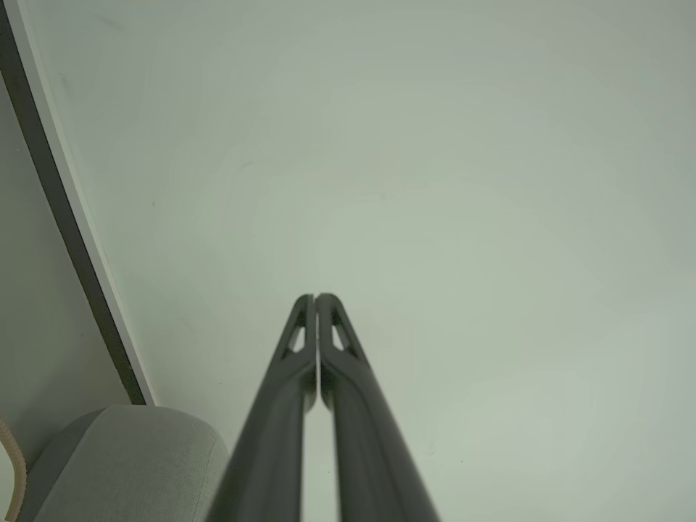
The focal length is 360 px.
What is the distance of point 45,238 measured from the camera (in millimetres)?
592

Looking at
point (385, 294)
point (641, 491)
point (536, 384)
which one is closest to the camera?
point (385, 294)

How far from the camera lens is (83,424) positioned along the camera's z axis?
569mm

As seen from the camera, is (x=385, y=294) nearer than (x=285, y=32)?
No

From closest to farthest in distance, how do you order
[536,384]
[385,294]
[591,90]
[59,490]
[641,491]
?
[59,490] < [591,90] < [385,294] < [536,384] < [641,491]

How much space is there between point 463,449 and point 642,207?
2.538ft

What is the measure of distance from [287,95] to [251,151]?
0.107 m

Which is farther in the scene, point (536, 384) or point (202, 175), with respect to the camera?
point (536, 384)

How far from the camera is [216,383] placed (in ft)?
2.860

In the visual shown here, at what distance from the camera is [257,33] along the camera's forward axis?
50.9cm

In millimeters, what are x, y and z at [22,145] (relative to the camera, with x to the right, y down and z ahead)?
(-552, -200, 539)

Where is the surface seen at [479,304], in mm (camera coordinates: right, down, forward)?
(278, 94, 784)

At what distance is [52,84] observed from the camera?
0.513m

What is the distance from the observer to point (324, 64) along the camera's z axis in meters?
0.537

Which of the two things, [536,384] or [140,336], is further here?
[536,384]

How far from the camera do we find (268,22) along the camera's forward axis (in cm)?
50.3

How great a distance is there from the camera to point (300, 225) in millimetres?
665

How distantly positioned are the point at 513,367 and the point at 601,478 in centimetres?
65.6

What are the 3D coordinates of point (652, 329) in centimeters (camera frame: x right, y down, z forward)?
(67.8, 15.4, 83.9)

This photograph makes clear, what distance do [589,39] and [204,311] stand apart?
0.821 metres

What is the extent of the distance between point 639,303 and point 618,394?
30.2 centimetres

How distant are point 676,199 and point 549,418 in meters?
0.625

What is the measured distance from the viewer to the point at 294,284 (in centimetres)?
73.0
